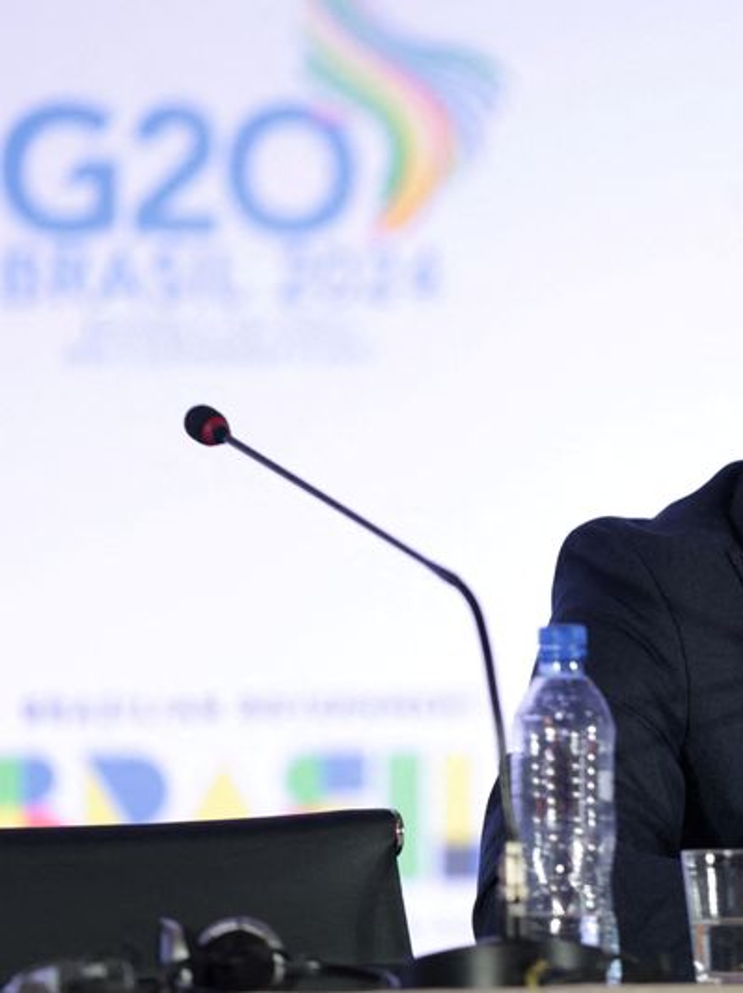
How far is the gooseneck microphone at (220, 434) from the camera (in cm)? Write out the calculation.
Edges: (188, 408), (505, 737)
True size parallel to the image plane ~ 27.6 cm
Size in pixels = sqrt((505 - 188)**2 + (737 - 408)**2) = 457 px
Focal length ~ 10060 px
Distance from the camera = focal length * true size / size in pixels = 10060 * 27.6 / 457 = 607.6 cm
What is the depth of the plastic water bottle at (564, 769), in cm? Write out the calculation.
Edges: (560, 623), (568, 941)
True size parallel to the image plane ~ 19.5 cm
Size in pixels = sqrt((568 - 560)**2 + (941 - 623)**2) = 318 px
Distance from the camera = focal length * true size / size in pixels = 10060 * 19.5 / 318 = 616.9 cm
